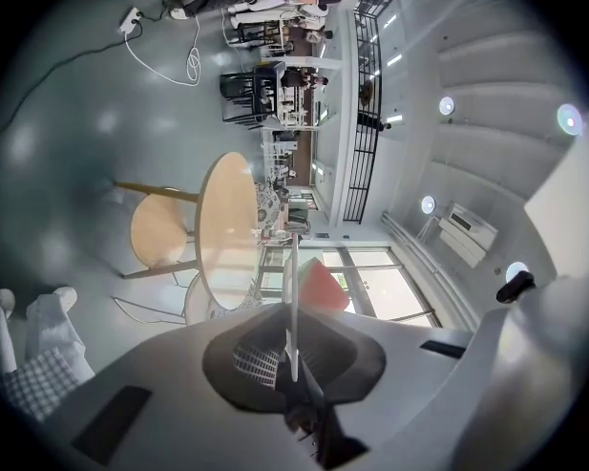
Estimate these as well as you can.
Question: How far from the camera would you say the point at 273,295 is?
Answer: 10.2 feet.

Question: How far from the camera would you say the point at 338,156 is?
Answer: 12.5 feet.

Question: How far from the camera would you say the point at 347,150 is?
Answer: 12.1 feet.

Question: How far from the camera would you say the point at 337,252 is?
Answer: 13.7 feet.

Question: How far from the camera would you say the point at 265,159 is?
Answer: 15.0 feet.

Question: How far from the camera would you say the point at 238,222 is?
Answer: 1.6 feet.

